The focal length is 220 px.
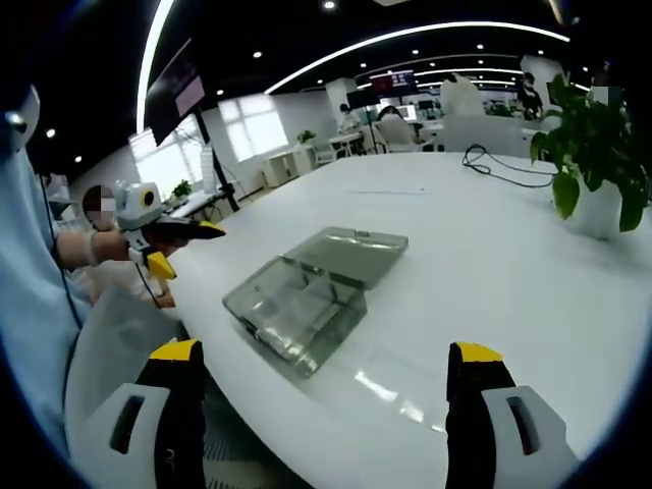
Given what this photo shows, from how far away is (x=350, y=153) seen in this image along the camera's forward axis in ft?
11.673

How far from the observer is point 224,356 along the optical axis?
24.3cm

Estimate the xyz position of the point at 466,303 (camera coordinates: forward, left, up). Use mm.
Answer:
(213, -166, -64)

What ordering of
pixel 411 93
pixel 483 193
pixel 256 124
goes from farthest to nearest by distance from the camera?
pixel 256 124 > pixel 411 93 > pixel 483 193

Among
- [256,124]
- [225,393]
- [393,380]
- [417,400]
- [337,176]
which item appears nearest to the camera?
[417,400]

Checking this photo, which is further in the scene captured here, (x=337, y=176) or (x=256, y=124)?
(x=256, y=124)

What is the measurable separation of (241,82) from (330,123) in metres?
3.005

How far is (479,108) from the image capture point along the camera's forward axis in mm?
1390

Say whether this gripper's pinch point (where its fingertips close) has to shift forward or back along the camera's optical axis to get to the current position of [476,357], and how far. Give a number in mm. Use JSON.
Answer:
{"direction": "back", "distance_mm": 49}

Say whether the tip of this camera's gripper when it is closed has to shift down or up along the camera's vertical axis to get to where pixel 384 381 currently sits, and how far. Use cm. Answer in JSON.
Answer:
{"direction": "down", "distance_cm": 6.3}

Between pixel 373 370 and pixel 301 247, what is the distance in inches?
9.26

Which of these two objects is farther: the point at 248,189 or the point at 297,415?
the point at 248,189

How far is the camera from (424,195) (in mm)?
502

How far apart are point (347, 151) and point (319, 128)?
277.5cm

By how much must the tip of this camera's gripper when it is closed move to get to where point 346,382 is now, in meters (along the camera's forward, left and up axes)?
(0.056, -0.016, -0.068)

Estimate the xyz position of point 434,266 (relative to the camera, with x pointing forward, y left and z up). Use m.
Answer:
(0.283, -0.155, -0.024)

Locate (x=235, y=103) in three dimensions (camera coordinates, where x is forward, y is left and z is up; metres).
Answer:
(4.052, 2.224, 3.578)

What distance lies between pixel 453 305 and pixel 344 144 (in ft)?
12.627

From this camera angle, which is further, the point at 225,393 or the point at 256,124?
the point at 256,124

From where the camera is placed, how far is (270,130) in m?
4.796

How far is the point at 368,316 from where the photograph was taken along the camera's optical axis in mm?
248

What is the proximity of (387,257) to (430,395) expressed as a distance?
0.192 meters

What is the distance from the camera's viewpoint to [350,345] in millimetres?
219

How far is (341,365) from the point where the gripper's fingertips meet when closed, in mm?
96

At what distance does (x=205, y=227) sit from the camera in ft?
1.045

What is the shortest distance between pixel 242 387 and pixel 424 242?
1.116 ft

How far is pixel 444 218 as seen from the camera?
0.384m
